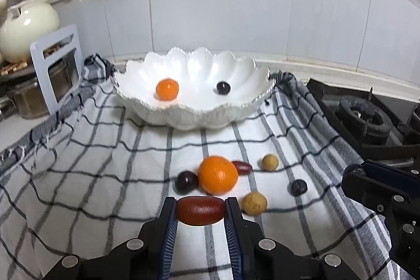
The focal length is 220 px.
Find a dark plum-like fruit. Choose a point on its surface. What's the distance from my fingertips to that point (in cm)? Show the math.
Where the fingertips would meet: pixel (200, 204), depth ≈ 13.1 cm
Dark plum-like fruit: pixel (186, 181), depth ≈ 24.3 cm
Ahead = object depth - fingertip depth = 24.3 - 13.1 = 11.2 cm
Right of the fingertips ≈ -1.6 cm
Down from the fingertips ≈ 0.4 cm
Straight-line distance = √(ahead² + right² + down²) = √(11.2² + (-1.6)² + 0.4²) = 11.3 cm
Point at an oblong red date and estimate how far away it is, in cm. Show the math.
Position in the image: (200, 210)
Edges: (200, 196), (200, 226)
Span in the image = 226 - 196 = 30 px
Physical span ≈ 1.6 cm
Distance = focal length × physical span / span in the image = 220 × 1.6 / 30 = 11.7 cm
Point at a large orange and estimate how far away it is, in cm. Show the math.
Position in the image: (218, 174)
Edges: (199, 165), (234, 186)
Span in the image = √((234 - 199)² + (186 - 165)²) = 41 px
Physical span ≈ 4.5 cm
Distance = focal length × physical span / span in the image = 220 × 4.5 / 41 = 24.1 cm
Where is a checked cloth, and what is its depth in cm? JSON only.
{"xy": [88, 190], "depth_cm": 25.1}
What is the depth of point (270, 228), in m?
0.216
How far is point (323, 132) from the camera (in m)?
0.296
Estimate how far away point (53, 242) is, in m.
0.190
